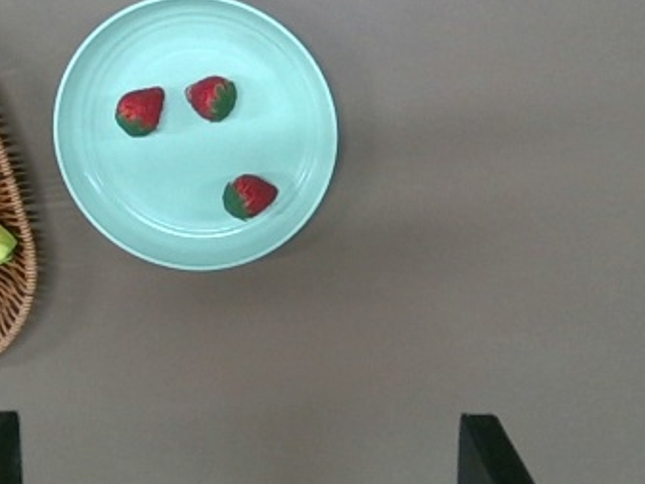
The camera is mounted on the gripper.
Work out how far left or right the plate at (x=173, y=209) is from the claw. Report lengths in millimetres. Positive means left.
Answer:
76
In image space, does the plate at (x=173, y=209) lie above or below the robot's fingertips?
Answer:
Above.
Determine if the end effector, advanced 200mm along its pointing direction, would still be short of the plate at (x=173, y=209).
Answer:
Yes.
